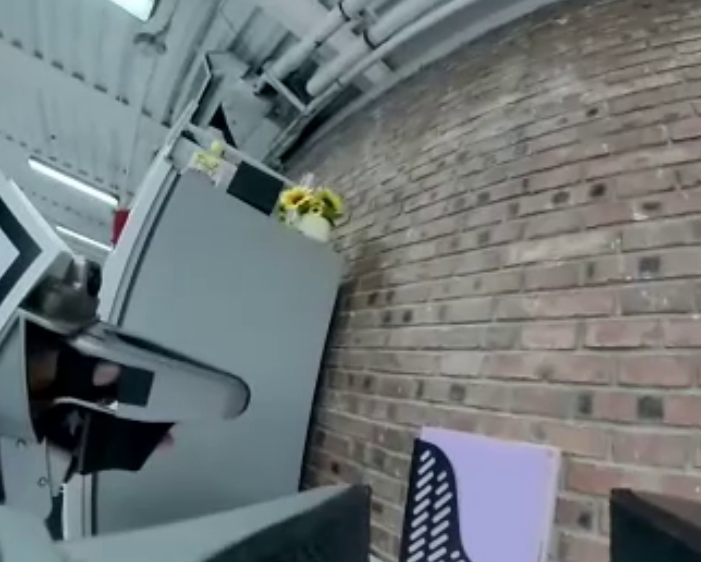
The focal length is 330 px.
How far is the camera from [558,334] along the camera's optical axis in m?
0.478

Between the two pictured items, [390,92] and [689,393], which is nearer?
[689,393]

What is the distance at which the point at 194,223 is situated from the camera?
0.803 metres

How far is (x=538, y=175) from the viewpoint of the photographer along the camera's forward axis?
649mm

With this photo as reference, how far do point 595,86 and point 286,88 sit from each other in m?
1.646

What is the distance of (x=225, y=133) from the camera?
200.0 centimetres

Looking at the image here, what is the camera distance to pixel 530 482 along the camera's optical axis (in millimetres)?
357

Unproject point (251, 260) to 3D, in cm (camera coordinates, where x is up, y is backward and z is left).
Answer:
(5.2, -87.0, 24.6)

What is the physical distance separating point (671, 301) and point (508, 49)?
42.34 inches

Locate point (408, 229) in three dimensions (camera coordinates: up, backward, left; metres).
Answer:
(0.149, -0.954, -0.159)

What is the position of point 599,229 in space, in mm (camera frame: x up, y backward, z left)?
(111, -482, -438)

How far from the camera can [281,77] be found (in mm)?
1788

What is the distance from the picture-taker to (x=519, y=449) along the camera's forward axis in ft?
1.277

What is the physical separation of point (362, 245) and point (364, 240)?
0.63 inches

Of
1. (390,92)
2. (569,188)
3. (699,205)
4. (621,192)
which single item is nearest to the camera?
(699,205)

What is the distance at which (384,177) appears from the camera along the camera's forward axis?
1204mm

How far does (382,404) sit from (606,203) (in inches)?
26.57

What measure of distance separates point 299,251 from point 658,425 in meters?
0.899

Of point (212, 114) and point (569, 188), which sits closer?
point (569, 188)

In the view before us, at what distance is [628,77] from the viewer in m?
0.544

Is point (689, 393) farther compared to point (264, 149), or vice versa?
point (264, 149)

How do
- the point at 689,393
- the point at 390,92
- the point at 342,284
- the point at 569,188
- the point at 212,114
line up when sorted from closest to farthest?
1. the point at 689,393
2. the point at 569,188
3. the point at 342,284
4. the point at 390,92
5. the point at 212,114

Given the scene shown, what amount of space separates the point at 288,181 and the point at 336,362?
1056 mm
